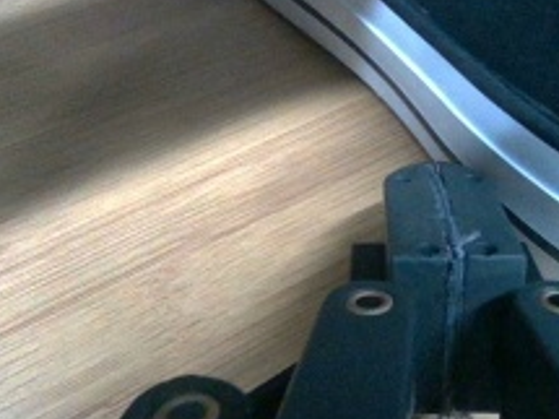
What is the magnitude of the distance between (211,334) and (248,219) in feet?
0.086

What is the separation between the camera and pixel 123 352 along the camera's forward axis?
111 mm

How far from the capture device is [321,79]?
14.6 cm

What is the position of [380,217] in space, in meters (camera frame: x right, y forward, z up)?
(0.022, 0.118, -0.002)

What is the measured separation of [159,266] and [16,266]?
3.1cm

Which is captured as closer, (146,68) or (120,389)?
(120,389)

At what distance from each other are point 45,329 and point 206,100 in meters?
0.065

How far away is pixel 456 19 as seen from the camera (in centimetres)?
9.3

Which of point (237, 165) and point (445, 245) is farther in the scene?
point (237, 165)

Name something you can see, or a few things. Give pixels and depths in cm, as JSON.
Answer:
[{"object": "light bamboo shelf board", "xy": [66, 173], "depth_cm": 14.1}]

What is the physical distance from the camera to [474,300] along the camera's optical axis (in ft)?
0.242

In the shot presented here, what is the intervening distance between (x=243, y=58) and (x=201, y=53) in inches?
0.49

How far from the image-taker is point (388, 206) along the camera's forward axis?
0.086 meters

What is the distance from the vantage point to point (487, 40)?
88mm

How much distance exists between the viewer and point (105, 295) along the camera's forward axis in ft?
0.392

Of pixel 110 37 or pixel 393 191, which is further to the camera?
pixel 110 37

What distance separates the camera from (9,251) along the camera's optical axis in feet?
0.429

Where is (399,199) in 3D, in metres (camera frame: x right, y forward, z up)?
(0.019, 0.087, 0.002)
